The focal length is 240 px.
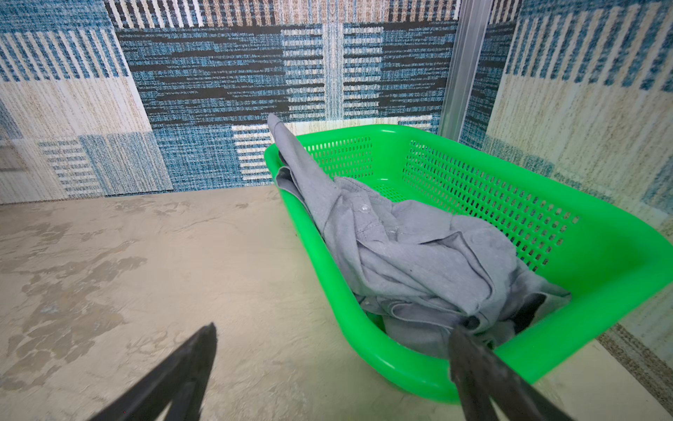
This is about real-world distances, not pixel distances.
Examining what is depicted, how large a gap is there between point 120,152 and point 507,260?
2.022ft

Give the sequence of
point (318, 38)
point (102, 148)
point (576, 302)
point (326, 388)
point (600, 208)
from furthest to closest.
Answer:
point (102, 148) > point (318, 38) > point (600, 208) > point (326, 388) > point (576, 302)

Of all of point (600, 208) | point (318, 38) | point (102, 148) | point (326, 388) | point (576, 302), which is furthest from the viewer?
point (102, 148)

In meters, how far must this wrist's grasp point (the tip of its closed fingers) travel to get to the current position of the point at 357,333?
0.03

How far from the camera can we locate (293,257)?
1.007 feet

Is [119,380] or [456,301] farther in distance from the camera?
[119,380]

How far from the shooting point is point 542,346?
0.12 metres

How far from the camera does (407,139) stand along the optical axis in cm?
41.1

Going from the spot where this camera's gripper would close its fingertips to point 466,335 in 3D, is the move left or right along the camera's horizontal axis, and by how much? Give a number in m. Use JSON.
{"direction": "right", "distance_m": 0.049}

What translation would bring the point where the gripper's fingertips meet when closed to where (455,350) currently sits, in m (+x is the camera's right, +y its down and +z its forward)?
(0.048, 0.001, -0.004)

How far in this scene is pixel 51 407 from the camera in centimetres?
18.1

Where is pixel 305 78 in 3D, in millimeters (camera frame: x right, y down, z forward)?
(-48, -217, 423)

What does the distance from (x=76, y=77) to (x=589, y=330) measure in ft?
2.17

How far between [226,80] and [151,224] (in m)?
0.26

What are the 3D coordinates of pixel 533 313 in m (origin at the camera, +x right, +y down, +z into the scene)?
(0.151, 0.074, 0.178)

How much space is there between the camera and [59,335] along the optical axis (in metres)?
0.23

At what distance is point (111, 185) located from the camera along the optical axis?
47.0 cm

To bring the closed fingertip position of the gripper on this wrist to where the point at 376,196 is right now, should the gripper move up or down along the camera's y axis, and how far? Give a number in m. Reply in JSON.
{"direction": "up", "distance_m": 0.064}

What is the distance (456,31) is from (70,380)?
2.092 ft

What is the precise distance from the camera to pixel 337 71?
1.386 ft

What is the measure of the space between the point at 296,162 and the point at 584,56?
1.050ft

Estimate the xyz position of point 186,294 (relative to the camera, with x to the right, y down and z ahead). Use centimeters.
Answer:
(-16.3, 9.0, 26.3)

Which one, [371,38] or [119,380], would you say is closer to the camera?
[119,380]

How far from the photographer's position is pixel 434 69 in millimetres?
436

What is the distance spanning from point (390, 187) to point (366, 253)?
267 mm

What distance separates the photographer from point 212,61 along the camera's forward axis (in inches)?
15.59

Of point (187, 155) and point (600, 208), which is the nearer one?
point (600, 208)
